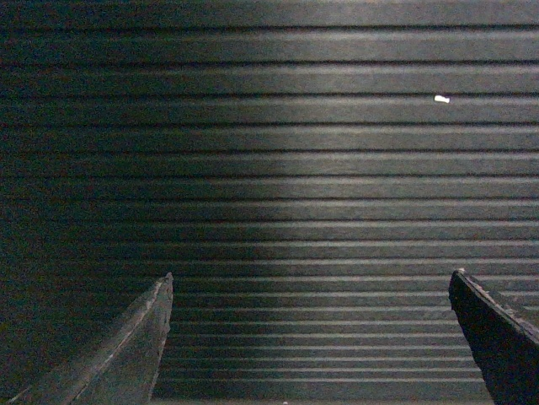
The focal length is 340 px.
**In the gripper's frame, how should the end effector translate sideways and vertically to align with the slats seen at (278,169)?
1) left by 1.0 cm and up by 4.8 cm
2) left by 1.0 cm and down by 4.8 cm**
2) left by 1.0 cm and down by 4.8 cm

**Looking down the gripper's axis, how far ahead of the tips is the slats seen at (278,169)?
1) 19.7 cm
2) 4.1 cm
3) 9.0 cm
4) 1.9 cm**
1) 19.7 cm

